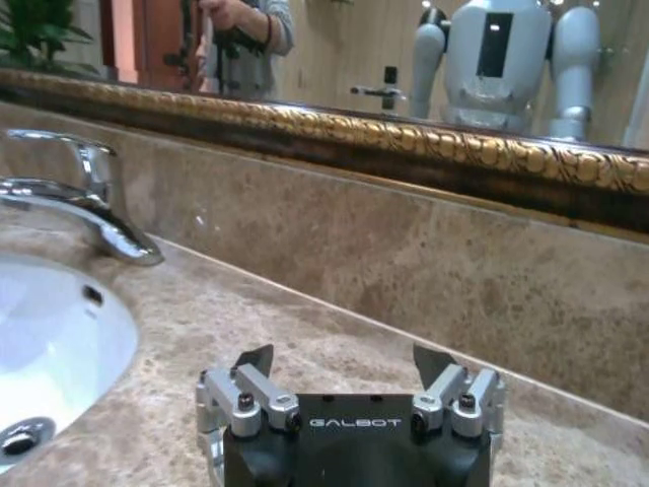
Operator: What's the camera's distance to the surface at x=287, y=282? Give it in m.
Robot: Depth: 0.455 m.
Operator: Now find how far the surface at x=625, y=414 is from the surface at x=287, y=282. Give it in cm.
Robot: About 37.4 cm apart.
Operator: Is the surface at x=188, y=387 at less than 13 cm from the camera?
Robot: nope
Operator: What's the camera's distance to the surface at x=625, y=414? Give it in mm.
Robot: 304 mm or so.
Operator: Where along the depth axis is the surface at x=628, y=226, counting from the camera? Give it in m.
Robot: 0.279 m.
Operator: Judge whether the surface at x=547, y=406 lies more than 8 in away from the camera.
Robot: yep
